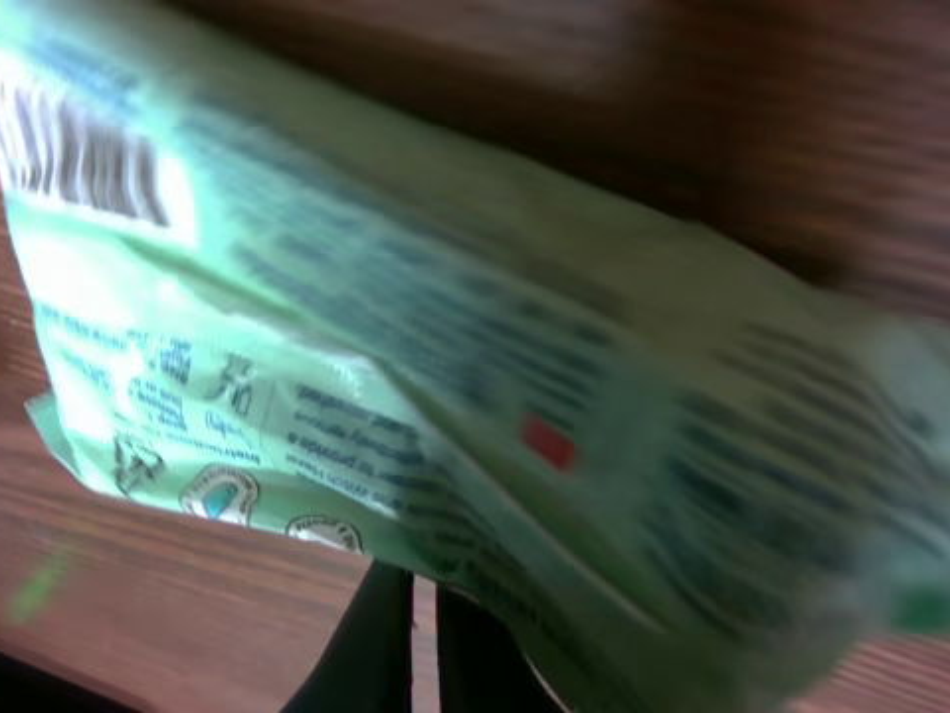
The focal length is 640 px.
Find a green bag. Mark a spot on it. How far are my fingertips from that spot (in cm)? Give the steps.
Where the fingertips would meet: pixel (440, 589), depth ~ 9.5 cm
Green bag: pixel (404, 355), depth ~ 7.5 cm
Ahead = object depth - fingertip depth = 7.5 - 9.5 = -2.0 cm
Right of the fingertips ~ -0.4 cm
Down from the fingertips ~ -3.5 cm
Total distance = sqrt(ahead**2 + right**2 + down**2) = sqrt((-2.0)**2 + (-0.4)**2 + (-3.5)**2) = 4.1 cm
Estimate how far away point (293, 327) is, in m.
0.077
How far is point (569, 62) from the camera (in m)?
0.067
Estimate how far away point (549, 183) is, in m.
0.071
